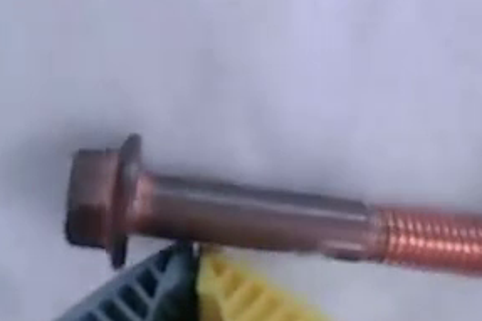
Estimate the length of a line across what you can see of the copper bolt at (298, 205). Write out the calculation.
Actual size ~ 6.7 cm
Opposite edges: (67, 198), (475, 212)
Size in the image = sqrt((475 - 67)**2 + (212 - 198)**2) = 408 px
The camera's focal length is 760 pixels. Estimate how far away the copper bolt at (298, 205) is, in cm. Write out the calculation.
Distance from the camera = focal length * actual size / size in the image = 760 * 6.7 / 408 = 12.5 cm
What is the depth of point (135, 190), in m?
0.122
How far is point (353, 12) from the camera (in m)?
0.118
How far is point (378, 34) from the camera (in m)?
0.119
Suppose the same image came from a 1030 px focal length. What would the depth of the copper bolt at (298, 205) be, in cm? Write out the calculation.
Distance from the camera = focal length * actual size / size in the image = 1030 * 6.7 / 408 = 16.9 cm
